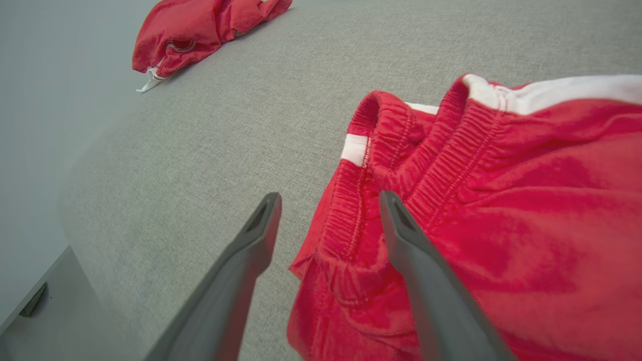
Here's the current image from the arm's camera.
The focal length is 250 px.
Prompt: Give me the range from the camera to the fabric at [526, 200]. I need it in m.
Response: 0.100

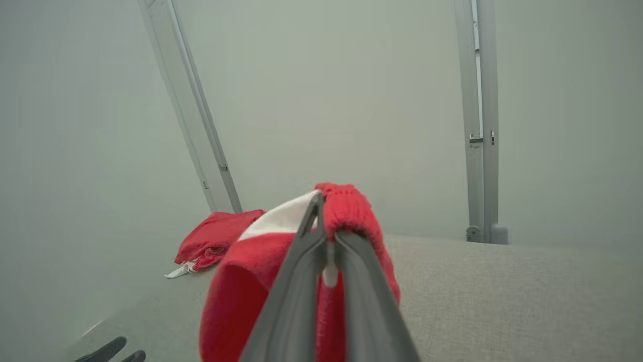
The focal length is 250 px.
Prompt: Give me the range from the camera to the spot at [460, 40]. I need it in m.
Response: 0.514

